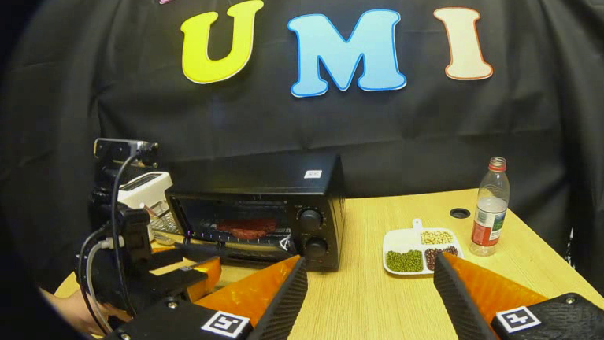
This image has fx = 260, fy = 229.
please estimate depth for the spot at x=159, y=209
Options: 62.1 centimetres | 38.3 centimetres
62.1 centimetres
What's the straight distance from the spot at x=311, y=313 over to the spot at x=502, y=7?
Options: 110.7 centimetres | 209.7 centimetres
110.7 centimetres
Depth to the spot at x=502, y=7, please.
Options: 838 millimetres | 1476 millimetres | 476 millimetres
476 millimetres
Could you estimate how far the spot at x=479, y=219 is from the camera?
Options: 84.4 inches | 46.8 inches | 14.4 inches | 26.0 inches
14.4 inches
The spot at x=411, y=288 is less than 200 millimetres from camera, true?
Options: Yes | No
No
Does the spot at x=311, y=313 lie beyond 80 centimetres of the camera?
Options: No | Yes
No
